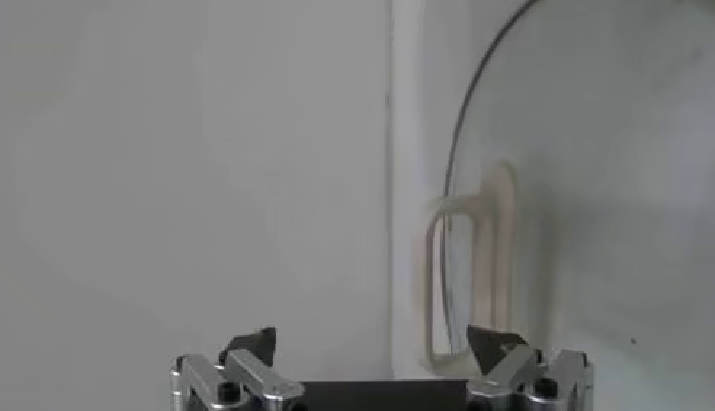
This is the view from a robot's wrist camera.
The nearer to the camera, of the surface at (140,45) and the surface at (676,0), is the surface at (676,0).
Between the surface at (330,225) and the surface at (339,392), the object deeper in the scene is the surface at (330,225).
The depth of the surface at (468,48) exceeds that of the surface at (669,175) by 7 inches.
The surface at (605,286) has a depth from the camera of 8 inches.
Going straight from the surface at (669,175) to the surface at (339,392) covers 6 inches.
